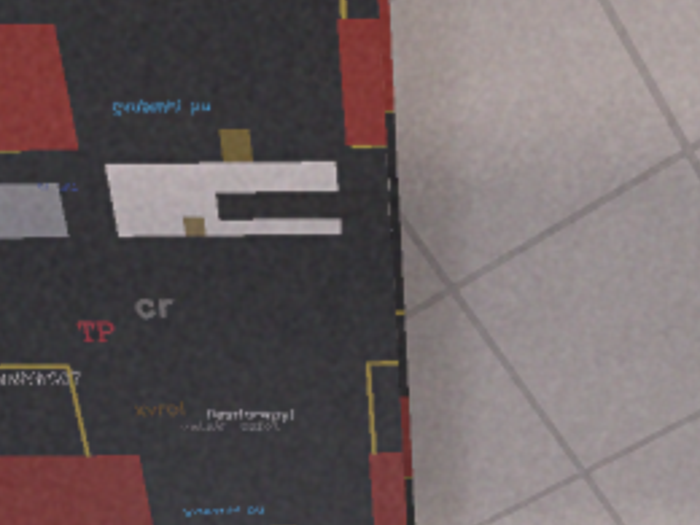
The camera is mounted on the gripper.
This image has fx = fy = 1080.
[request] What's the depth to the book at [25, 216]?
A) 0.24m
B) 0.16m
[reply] B
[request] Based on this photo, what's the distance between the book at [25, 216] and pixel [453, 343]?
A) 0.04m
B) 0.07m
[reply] B
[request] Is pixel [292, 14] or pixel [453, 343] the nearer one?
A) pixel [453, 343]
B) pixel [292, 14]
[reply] B
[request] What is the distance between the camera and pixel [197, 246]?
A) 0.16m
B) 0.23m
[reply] A
